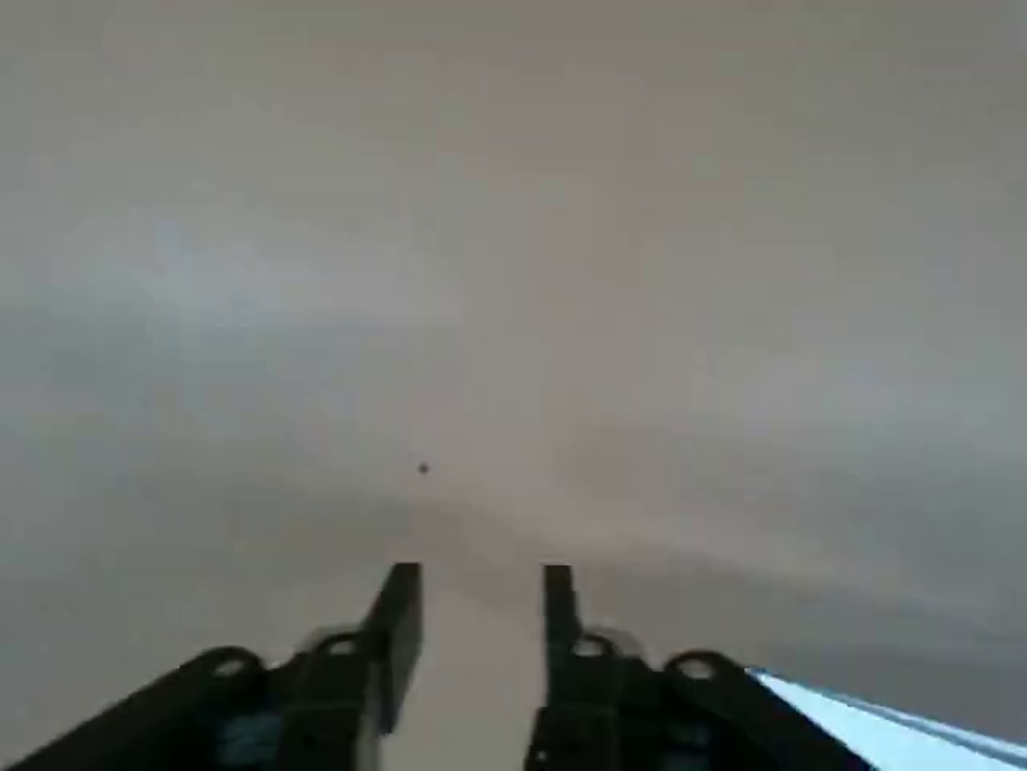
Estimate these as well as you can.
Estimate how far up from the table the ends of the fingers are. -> Around 75 mm.
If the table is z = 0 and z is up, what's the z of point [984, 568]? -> Around 0 mm.
